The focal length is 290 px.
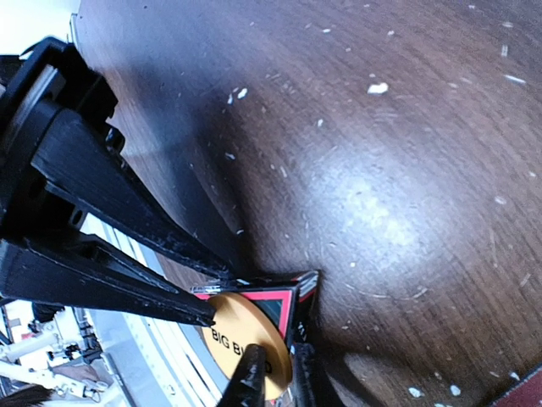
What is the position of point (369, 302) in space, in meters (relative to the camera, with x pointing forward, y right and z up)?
(0.076, 0.027, -0.029)

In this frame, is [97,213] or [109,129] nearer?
[97,213]

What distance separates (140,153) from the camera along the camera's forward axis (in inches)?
6.52

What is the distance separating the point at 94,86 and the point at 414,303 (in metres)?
0.132

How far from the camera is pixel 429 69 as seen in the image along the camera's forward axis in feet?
0.182

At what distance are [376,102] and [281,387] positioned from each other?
9.5cm

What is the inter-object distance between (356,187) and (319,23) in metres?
0.049

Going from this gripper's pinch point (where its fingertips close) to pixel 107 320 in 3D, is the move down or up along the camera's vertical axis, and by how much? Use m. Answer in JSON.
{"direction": "down", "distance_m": 0.118}

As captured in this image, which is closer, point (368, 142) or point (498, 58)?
point (498, 58)

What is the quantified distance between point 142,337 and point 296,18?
266 mm

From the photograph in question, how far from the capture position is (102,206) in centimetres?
7.2

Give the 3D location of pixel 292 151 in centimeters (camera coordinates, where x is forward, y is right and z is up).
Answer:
(8.7, 0.5, 1.5)

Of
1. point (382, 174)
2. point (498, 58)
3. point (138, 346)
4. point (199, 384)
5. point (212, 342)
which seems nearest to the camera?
point (498, 58)

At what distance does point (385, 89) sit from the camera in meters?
0.064

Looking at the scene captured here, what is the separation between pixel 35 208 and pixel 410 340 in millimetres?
119

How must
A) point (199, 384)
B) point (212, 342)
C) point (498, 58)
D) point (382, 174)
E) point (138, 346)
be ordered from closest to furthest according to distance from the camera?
point (498, 58) < point (382, 174) < point (212, 342) < point (199, 384) < point (138, 346)

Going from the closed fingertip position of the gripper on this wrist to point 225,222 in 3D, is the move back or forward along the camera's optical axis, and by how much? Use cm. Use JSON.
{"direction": "forward", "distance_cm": 2.3}

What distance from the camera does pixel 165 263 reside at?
16.4 centimetres

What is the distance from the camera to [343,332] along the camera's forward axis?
0.083 metres

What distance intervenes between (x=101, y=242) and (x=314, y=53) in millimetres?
91

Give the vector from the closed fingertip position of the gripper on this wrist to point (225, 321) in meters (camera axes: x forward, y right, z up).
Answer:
(0.007, -0.020, 0.011)

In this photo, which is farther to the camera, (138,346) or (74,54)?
(138,346)

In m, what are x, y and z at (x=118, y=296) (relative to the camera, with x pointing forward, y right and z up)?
(0.077, -0.048, -0.029)

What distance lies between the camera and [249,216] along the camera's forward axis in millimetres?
104

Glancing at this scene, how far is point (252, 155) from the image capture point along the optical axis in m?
0.099

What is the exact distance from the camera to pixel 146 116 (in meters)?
0.153

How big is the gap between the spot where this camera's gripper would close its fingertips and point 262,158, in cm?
6.9
